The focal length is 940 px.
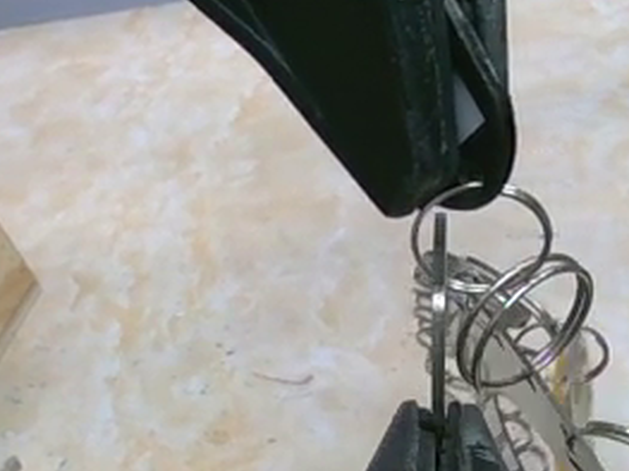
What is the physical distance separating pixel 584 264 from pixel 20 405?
0.242 m

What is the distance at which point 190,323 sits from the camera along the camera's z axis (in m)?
0.415

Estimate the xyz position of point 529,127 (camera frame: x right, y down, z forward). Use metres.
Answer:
(0.106, -0.053, 0.454)

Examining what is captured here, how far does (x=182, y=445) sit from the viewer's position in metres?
0.360

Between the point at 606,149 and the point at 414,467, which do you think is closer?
the point at 414,467

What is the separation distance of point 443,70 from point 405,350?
26.6 cm

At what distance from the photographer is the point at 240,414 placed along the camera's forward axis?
1.195 feet

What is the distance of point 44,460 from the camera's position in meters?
0.376

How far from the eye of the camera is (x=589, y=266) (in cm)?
37.1

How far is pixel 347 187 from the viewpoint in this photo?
1.506 ft

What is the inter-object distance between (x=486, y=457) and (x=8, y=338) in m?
0.361

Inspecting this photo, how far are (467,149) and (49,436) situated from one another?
0.313m

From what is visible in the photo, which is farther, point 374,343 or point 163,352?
point 163,352

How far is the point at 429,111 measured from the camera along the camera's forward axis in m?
0.107

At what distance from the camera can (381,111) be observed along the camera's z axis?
110 mm

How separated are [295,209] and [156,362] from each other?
0.103m

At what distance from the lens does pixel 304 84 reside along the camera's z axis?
0.394 ft

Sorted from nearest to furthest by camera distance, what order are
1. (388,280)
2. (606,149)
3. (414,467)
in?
(414,467) → (388,280) → (606,149)

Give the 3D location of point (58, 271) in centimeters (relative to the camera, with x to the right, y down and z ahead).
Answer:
(-12.2, 1.8, 47.1)

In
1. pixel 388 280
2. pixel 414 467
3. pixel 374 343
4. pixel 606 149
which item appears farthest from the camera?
pixel 606 149

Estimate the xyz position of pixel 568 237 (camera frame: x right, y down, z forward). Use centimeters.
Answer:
(10.7, 0.1, 38.7)

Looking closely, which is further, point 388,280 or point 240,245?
point 240,245
